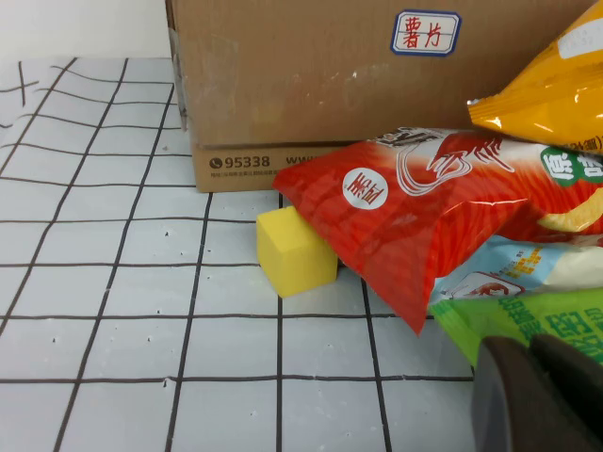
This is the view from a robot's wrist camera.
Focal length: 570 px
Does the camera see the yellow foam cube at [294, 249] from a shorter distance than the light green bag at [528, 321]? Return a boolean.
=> False
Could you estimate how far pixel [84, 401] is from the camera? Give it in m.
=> It's roughly 0.277 meters from the lens.
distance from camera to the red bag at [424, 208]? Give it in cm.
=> Close to 24.5 centimeters.
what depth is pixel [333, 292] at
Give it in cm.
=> Roughly 33.3 centimeters.
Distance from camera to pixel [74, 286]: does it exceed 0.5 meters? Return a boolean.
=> False
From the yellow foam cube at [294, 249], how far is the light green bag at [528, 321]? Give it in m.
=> Looks like 0.119 meters.
